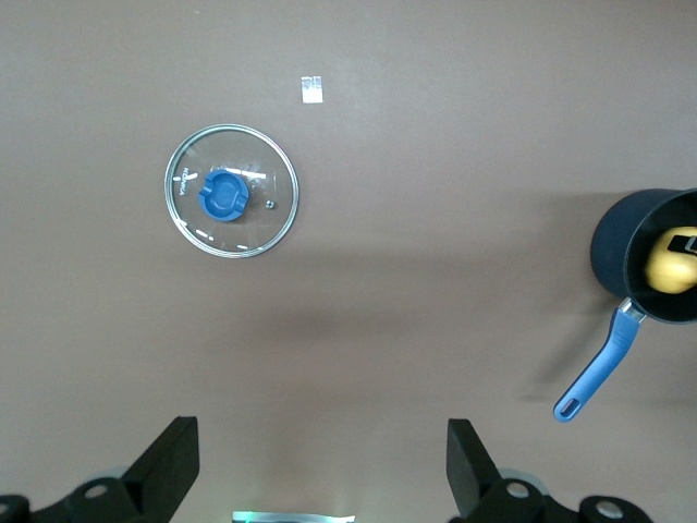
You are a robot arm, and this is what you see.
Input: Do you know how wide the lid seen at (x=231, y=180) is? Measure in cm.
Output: 17.0 cm.
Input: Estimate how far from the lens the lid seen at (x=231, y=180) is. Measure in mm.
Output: 507 mm.
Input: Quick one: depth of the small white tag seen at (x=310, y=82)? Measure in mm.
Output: 518 mm.
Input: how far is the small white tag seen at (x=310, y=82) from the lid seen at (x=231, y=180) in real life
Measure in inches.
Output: 6.1 in.
